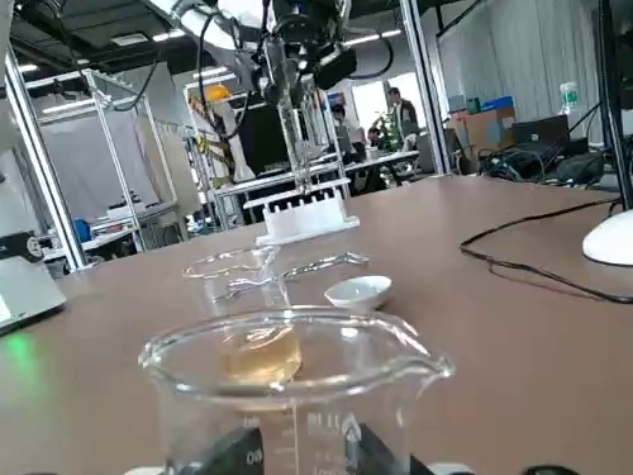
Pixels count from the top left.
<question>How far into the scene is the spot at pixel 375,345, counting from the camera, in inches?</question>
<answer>7.2</answer>
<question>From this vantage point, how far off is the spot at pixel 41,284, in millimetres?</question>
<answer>874</answer>
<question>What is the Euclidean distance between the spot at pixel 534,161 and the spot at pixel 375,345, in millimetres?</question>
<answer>1049</answer>
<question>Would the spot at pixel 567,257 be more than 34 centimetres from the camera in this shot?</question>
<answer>Yes.</answer>
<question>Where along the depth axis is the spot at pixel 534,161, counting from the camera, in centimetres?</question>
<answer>109.5</answer>
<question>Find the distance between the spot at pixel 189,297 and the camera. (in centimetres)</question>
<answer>75.3</answer>
